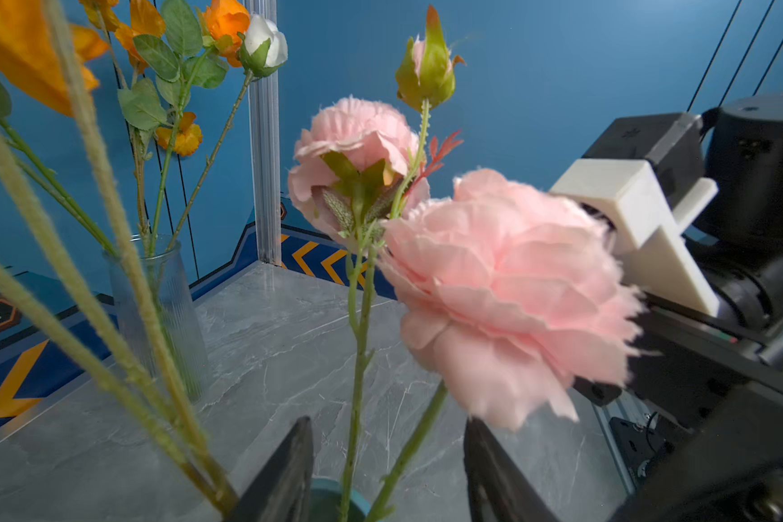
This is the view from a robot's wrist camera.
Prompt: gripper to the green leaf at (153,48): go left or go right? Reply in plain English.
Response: To line up with the green leaf at (153,48), the gripper must shift left.

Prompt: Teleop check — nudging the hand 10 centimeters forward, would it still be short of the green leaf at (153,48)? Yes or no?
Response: yes

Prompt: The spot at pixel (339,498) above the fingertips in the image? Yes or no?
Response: No.

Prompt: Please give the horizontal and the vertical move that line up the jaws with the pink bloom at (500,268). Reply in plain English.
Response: The alignment correction needed for the pink bloom at (500,268) in the tool frame is 3.2 centimeters to the right and 4.8 centimeters up.

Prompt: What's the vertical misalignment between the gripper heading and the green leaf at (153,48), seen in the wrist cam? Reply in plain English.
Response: The vertical component of the green leaf at (153,48)'s offset from the gripper axis, in the wrist image, is 13.1 centimeters up.

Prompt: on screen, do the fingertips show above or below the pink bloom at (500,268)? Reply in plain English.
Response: In the photo, the fingertips are below the pink bloom at (500,268).

